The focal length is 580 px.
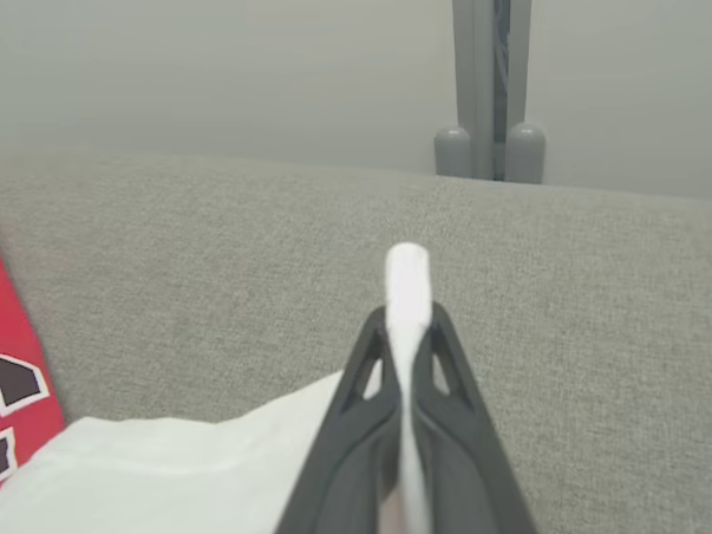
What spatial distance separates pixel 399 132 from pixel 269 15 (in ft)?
0.561

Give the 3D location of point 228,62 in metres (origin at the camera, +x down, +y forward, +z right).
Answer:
(-0.218, 0.624, -0.134)

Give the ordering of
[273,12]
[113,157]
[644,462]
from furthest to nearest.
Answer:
[273,12], [113,157], [644,462]

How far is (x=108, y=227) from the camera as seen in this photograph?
0.311m

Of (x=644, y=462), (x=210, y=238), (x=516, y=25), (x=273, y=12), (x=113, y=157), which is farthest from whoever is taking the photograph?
(x=273, y=12)

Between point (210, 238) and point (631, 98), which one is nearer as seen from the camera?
point (210, 238)

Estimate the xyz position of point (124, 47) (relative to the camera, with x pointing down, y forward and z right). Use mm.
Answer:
(-243, 658, -255)

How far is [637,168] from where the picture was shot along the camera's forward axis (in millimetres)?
555

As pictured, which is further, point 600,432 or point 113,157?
point 113,157

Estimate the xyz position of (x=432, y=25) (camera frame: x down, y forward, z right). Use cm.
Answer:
(-22.2, 52.7, 7.0)

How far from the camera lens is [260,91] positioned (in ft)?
2.087

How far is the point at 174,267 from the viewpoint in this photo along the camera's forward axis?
0.902 ft

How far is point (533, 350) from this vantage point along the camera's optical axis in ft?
0.684

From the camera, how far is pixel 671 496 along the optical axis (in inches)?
6.37

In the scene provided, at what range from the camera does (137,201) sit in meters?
0.332

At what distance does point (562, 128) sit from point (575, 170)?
0.050 m

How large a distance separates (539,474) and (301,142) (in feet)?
1.789

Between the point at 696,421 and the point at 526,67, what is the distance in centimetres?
42.9

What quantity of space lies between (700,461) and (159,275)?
0.225 m

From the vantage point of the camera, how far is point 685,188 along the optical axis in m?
0.548

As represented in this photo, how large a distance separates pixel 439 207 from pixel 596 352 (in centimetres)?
11.7

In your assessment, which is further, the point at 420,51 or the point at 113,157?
the point at 420,51

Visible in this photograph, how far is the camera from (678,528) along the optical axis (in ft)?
0.507
